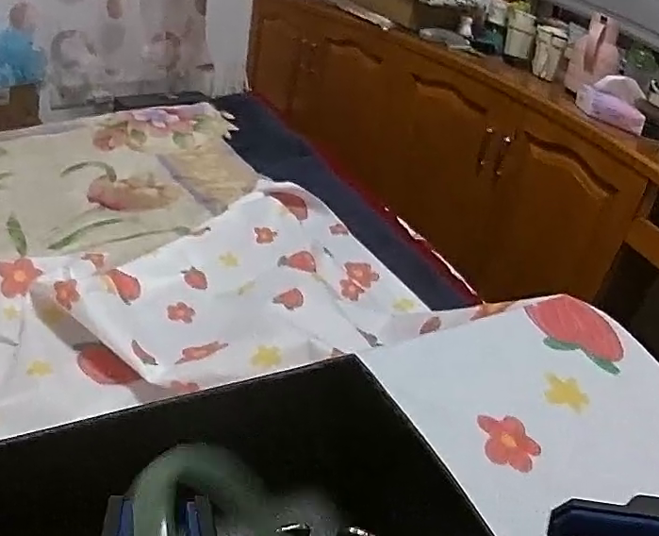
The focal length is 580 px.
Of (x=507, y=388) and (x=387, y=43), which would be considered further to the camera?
(x=387, y=43)

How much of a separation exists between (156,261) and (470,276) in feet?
3.338

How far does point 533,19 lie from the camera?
5.199 feet

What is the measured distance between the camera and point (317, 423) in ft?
0.640

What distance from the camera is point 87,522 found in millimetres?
158

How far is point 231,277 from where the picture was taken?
75.4cm

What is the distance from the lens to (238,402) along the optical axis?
6.75 inches

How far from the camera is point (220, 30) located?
2.030m

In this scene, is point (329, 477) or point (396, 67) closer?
point (329, 477)

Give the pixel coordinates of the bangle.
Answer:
(164, 483)

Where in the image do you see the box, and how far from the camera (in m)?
(353, 378), 0.191 m

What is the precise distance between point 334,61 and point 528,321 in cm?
161.5

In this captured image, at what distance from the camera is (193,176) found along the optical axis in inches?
41.19

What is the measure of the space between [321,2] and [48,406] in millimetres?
1690

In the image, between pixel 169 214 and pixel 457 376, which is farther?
pixel 169 214

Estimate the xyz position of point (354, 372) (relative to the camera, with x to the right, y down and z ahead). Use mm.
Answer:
(9, 34, 191)

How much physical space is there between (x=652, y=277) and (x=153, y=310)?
1306 mm

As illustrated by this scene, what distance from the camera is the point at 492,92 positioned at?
4.531 feet

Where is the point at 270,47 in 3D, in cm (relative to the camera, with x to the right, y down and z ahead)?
(-17.6, -82.0, 205.1)
